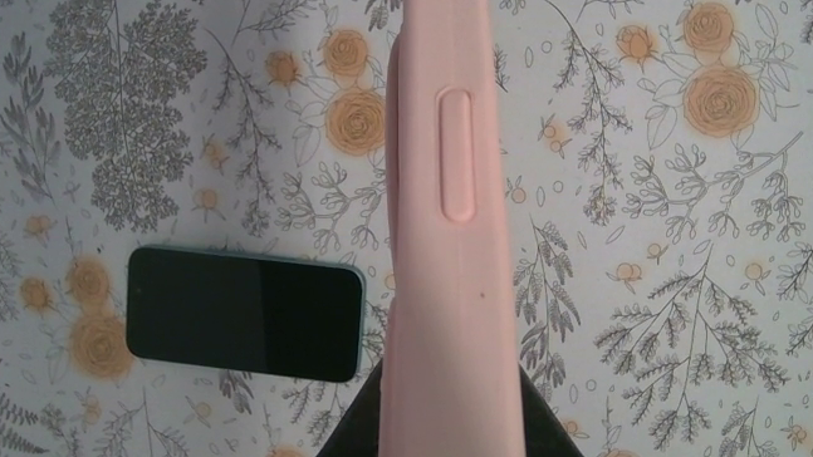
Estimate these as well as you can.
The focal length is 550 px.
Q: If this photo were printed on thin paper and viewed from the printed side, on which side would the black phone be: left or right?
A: Left
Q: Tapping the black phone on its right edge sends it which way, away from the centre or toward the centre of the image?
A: Away from the centre
